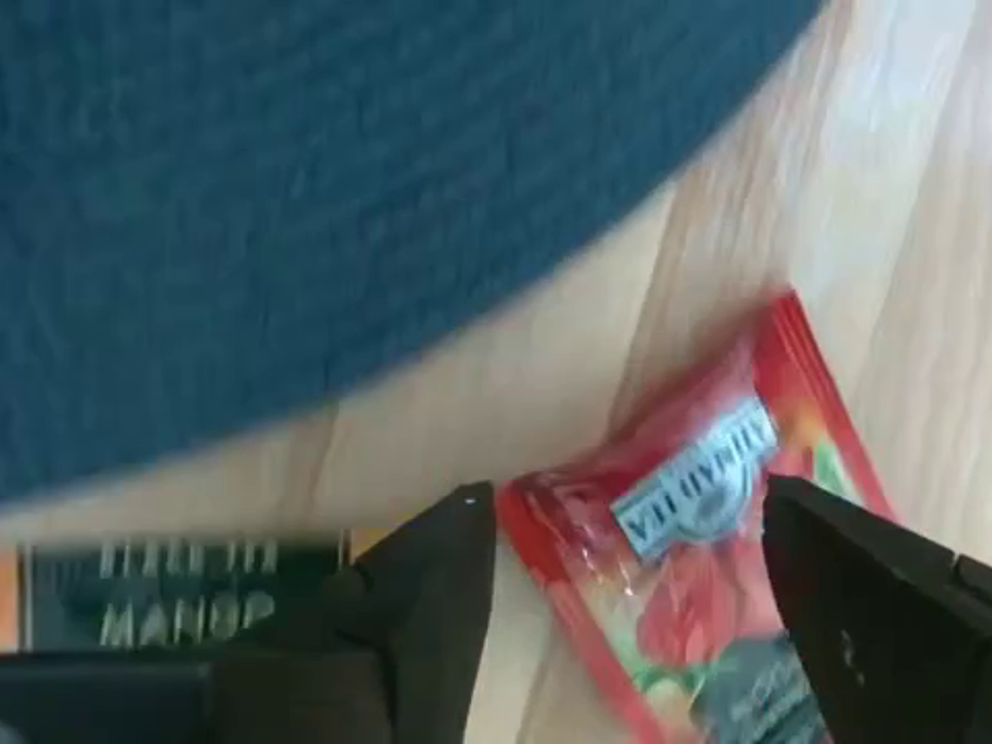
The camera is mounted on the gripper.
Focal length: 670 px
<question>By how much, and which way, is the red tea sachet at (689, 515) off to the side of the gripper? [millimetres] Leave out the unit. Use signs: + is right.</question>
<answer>9</answer>
